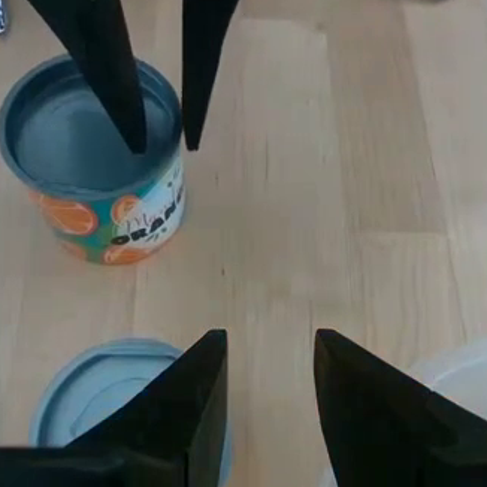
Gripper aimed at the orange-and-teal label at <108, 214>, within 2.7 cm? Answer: No.
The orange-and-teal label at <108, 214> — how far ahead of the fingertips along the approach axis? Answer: Approx. 7.1 cm.
